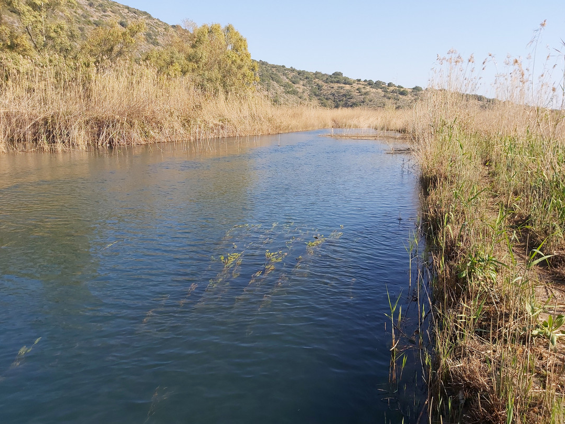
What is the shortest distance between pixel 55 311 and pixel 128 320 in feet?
2.39

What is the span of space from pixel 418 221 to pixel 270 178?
15.0ft

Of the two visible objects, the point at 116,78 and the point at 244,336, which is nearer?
the point at 244,336

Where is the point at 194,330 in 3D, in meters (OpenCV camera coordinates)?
(-0.74, 1.00, 3.37)

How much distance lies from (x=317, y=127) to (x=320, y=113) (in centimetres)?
116

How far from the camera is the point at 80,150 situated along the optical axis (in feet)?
44.7

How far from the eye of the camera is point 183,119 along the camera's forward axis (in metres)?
17.5

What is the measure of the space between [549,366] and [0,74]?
16.4m

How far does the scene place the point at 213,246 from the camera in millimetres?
5308

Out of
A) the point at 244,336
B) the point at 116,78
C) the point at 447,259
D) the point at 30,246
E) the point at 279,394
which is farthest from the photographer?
the point at 116,78

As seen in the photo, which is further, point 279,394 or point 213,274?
point 213,274

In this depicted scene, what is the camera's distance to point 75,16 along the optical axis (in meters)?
40.1

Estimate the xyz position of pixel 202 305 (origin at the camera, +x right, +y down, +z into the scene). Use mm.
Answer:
(-752, 878, 3775)

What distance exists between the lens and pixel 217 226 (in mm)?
6218

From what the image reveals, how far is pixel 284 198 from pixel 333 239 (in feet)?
8.71

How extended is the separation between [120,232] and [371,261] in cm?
357

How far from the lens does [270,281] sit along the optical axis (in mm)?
4324

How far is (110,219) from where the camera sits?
6.41 m

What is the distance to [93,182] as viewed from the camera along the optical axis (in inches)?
353

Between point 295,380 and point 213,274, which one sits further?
point 213,274

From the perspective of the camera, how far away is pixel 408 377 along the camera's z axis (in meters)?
2.87

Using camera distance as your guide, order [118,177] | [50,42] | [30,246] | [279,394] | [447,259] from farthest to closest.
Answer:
1. [50,42]
2. [118,177]
3. [30,246]
4. [447,259]
5. [279,394]

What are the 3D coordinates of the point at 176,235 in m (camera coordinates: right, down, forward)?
(-1.51, 0.34, 5.72)
